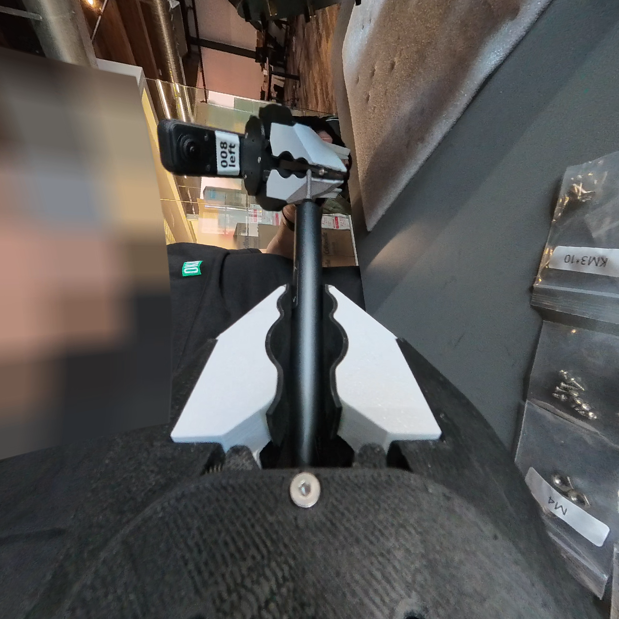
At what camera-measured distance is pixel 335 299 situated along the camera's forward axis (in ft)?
0.389

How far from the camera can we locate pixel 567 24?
118 millimetres

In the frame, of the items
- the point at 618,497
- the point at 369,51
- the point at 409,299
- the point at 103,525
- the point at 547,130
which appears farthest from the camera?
the point at 369,51

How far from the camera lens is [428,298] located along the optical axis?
0.677 ft

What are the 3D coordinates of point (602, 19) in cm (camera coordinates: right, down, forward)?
(12.0, -11.9, 10.6)

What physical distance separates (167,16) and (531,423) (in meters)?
6.732

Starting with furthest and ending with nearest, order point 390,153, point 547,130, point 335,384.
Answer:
1. point 390,153
2. point 547,130
3. point 335,384

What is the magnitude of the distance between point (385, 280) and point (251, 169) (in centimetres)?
18.4

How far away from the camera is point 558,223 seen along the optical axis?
0.393 ft

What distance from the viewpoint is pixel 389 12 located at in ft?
0.852

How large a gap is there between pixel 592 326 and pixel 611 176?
0.193 ft

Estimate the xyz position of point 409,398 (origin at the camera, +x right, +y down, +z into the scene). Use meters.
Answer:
(0.028, 0.025, 0.073)

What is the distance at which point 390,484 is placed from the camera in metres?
0.051

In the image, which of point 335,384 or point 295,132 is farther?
point 295,132

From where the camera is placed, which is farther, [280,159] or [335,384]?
[280,159]

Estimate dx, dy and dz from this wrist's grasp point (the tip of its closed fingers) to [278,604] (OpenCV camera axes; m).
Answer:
(-0.003, 0.056, -0.115)

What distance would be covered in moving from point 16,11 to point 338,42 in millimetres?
2984

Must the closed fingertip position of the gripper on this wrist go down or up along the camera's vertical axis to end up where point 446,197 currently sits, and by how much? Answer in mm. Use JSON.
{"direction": "up", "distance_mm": 69}

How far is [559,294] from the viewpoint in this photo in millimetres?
118

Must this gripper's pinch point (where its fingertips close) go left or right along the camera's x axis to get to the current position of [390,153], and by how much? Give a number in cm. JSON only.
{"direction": "right", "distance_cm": 8.1}

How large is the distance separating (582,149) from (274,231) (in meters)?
2.749

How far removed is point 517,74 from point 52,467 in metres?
0.416

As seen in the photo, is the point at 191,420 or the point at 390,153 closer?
the point at 191,420

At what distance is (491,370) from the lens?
153mm

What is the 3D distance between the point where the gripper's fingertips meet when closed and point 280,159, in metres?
0.151

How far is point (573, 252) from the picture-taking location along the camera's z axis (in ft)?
0.367

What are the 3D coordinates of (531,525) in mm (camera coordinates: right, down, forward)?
(41, 40, 49)
